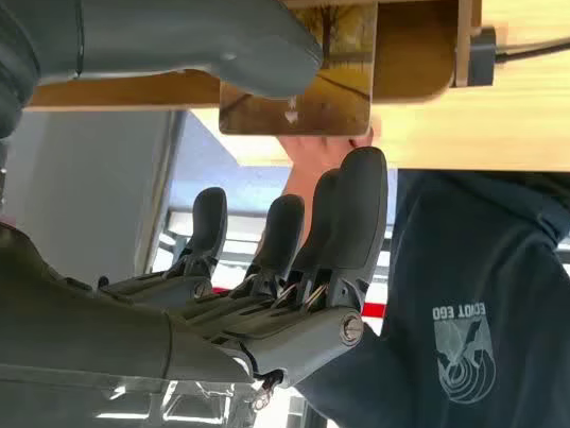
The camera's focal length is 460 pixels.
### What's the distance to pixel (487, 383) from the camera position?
387 mm

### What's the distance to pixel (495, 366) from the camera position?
391 mm

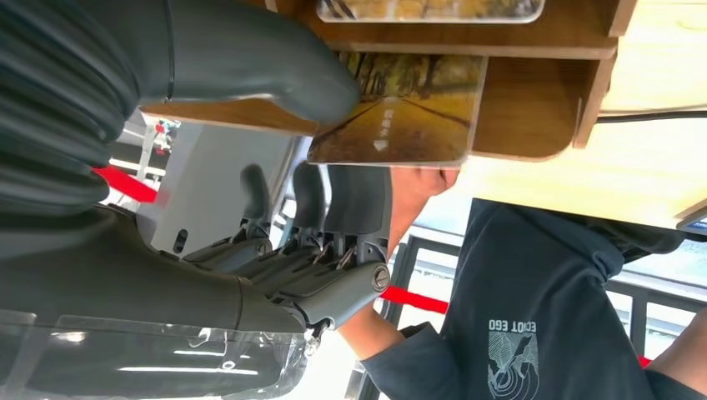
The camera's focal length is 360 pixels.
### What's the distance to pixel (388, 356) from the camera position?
371 mm

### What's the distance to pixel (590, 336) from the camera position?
375 mm

